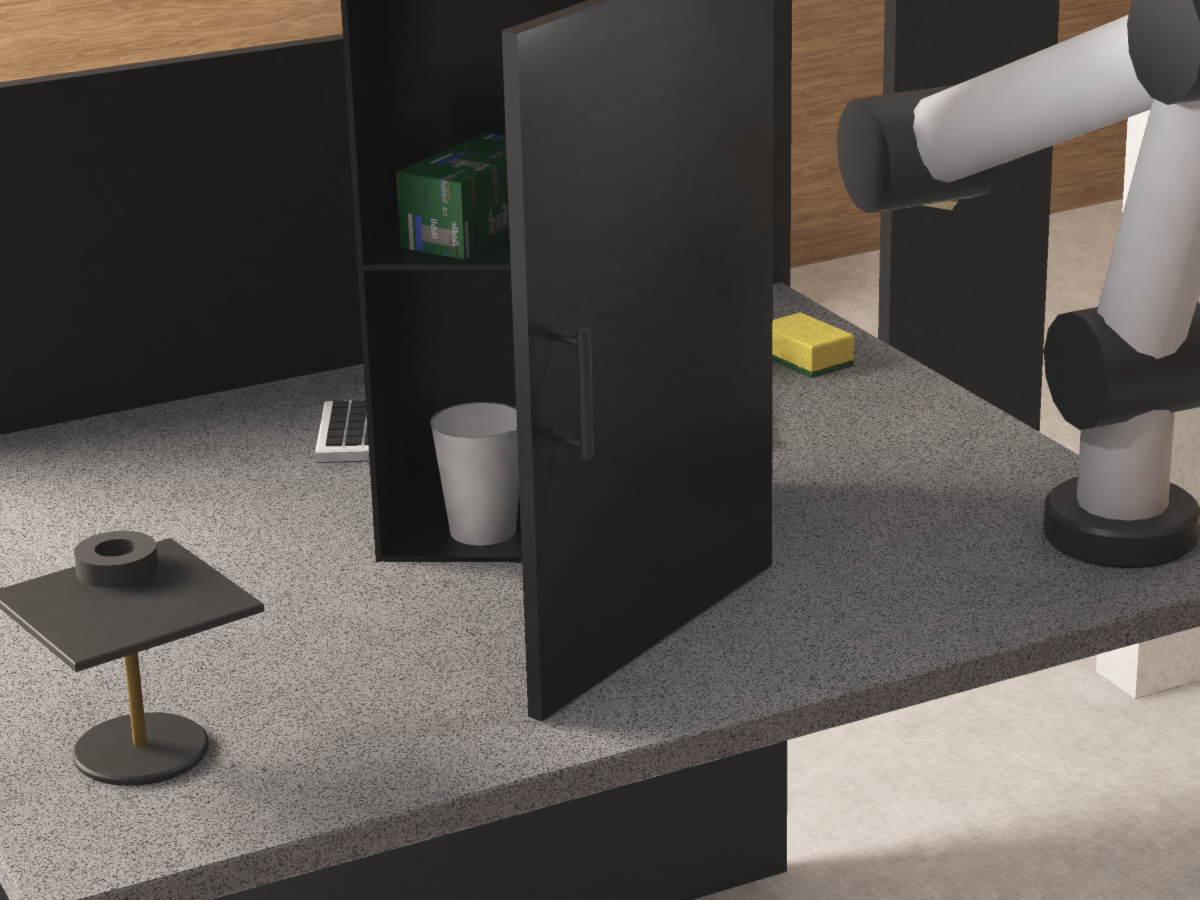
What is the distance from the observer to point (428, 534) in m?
2.417

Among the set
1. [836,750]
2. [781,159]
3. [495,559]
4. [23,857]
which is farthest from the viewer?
[836,750]

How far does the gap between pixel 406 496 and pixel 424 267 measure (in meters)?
0.308

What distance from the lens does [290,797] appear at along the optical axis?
200.2 centimetres

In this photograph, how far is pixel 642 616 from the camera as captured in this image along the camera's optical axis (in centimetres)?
218.5

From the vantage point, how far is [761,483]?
230.0 cm

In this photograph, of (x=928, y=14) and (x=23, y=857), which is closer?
(x=23, y=857)

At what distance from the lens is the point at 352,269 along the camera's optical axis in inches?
109.62

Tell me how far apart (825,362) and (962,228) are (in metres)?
1.245

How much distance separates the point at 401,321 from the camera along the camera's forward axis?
2.470 meters

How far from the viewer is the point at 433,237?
2.280 meters

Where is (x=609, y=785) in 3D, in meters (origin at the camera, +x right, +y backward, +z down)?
(0.007, -2.056, 0.261)

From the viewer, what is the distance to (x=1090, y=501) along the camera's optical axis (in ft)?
7.714

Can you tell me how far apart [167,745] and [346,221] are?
84.5 cm

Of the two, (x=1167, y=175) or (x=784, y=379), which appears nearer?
(x=1167, y=175)

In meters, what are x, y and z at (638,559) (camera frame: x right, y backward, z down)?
(0.032, -2.161, 0.090)

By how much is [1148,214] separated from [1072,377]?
0.600 feet
